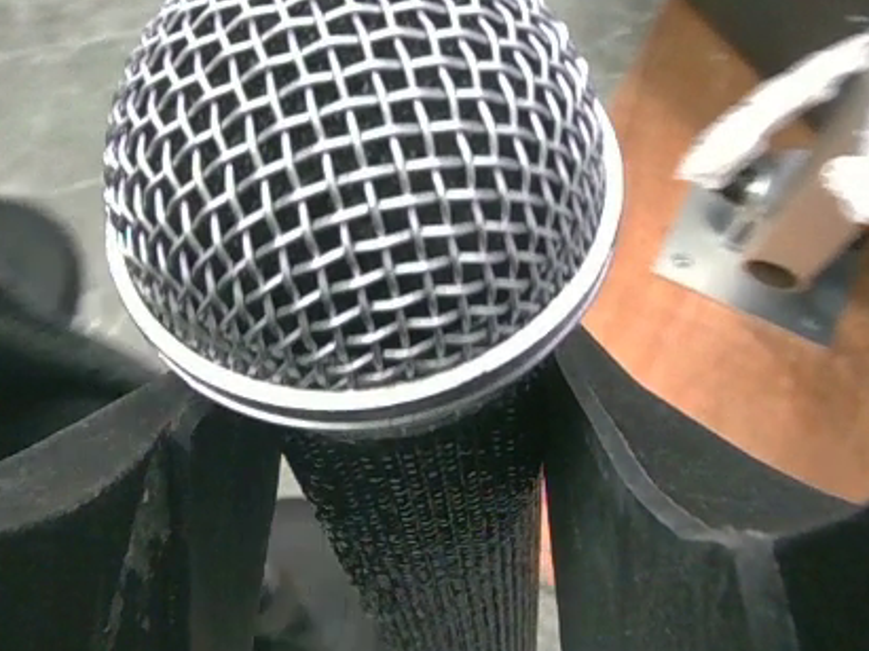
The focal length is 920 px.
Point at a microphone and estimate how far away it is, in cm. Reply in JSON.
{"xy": [364, 159], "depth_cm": 8.4}
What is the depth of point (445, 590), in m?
0.143
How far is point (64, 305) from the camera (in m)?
0.495
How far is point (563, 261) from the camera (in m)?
0.093
